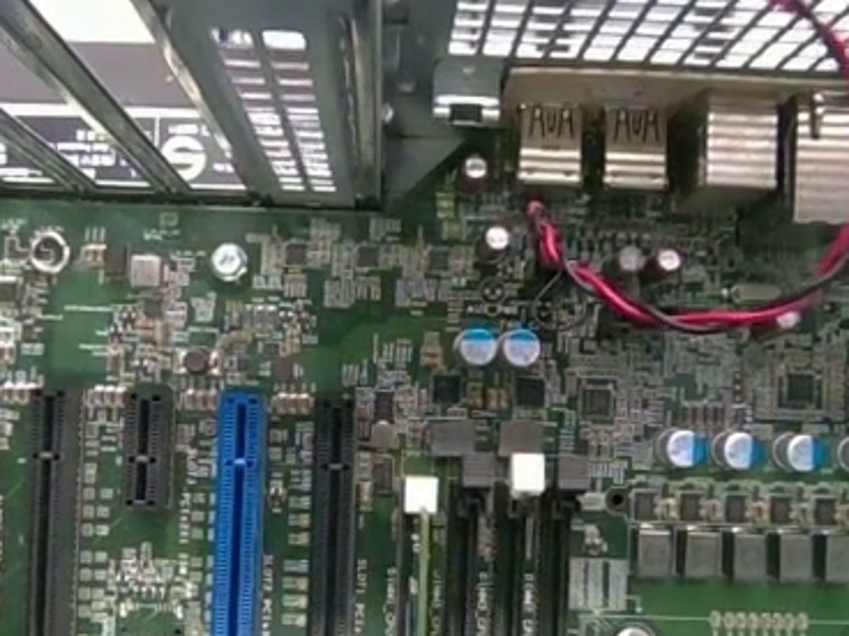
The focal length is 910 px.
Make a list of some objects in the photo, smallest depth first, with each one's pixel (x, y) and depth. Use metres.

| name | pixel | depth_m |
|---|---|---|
| black RAM slot | [148, 434] | 0.196 |
| blue and silver capacitor | [520, 349] | 0.196 |
| blue and silver capacitor | [478, 346] | 0.196 |
| blue and silver capacitor | [732, 450] | 0.197 |
| blue and silver capacitor | [674, 448] | 0.198 |

